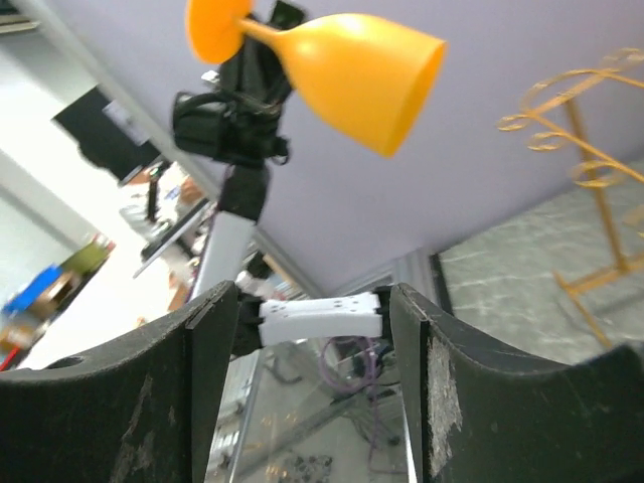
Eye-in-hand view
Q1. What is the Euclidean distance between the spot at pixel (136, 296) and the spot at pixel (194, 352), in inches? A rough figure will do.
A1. Roughly 127 in in a straight line.

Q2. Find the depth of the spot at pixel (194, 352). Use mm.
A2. It's 95 mm away.

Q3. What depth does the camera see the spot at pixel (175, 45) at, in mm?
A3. Close to 719 mm.

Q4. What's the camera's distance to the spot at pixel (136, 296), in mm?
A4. The spot at pixel (136, 296) sits about 2960 mm away.

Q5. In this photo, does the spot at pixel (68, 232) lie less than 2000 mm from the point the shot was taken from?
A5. No.

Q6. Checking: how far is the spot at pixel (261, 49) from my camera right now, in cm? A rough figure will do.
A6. Maybe 37 cm.

